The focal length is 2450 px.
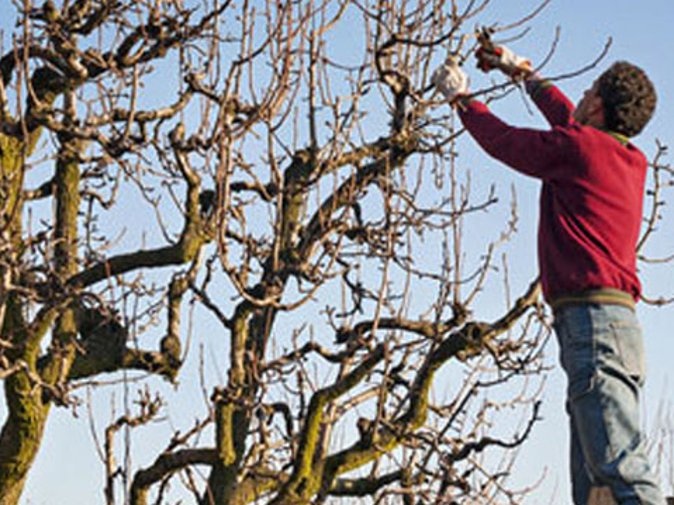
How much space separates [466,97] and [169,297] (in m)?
7.31

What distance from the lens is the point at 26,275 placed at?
1611 cm

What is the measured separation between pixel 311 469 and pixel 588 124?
20.5 ft

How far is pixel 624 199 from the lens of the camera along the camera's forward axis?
9789 millimetres

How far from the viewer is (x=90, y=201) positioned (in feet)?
62.3

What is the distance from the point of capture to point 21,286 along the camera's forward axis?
53.8 feet

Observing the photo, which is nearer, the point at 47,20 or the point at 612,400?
the point at 612,400

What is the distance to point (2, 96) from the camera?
54.5 feet

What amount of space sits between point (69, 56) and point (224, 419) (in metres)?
2.60

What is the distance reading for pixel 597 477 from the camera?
9.17 m

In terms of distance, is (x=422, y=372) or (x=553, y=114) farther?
(x=422, y=372)

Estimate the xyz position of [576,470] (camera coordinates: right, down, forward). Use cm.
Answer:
(98, 89, 1002)

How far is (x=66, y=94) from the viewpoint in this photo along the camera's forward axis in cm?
1661

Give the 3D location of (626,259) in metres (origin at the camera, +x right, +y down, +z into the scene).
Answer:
(1.15, 0.03, 9.75)

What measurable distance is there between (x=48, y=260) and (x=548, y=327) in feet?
11.1

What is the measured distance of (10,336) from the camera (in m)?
16.0

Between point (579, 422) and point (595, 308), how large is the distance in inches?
17.2

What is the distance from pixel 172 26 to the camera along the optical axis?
1595cm

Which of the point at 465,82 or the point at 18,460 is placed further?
the point at 18,460

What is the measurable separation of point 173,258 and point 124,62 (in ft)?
5.66

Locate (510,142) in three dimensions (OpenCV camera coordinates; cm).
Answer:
(68, -43, 957)
